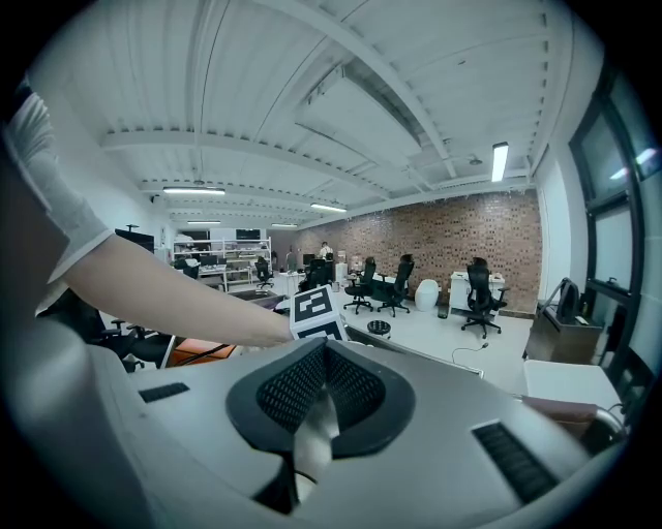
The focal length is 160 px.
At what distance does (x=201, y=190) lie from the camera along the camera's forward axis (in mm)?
2241

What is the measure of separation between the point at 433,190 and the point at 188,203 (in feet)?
20.29

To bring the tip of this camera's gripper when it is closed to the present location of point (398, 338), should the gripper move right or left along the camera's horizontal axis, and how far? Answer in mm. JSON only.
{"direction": "right", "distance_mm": 1128}

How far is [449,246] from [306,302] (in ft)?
12.70

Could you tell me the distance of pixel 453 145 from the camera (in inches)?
65.09

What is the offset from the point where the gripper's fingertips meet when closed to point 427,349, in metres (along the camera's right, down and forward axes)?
(1.388, 1.141, 1.647)

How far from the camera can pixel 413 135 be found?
4.727 ft

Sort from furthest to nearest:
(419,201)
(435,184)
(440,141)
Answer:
1. (419,201)
2. (435,184)
3. (440,141)

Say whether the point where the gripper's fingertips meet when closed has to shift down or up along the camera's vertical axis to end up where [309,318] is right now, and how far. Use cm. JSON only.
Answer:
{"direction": "down", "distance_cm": 3.7}

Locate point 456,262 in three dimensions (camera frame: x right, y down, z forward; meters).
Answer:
(2.844, 0.009, 2.841)

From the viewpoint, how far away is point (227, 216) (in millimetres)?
4330

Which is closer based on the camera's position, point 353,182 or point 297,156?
point 297,156

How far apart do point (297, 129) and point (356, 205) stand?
3.42 metres

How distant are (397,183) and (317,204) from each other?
207.5 cm

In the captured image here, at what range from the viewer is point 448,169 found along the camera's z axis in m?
2.13

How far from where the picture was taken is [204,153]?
1.78 m

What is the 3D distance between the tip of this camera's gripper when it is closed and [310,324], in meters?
0.14

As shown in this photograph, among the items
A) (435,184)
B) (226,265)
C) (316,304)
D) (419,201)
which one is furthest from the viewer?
(226,265)

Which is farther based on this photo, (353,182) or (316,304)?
(353,182)

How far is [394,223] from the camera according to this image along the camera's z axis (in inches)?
155.65

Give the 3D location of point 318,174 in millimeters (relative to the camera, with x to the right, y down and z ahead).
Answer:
(-177, -1840, 2986)

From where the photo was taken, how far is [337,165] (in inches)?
104.91

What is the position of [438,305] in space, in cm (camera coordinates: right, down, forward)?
(257.6, 99.1, 310.0)

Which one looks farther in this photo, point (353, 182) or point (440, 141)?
point (353, 182)

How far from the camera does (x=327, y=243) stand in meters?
5.98

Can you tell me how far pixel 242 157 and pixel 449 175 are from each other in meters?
3.97

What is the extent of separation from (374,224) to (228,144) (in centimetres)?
399.5
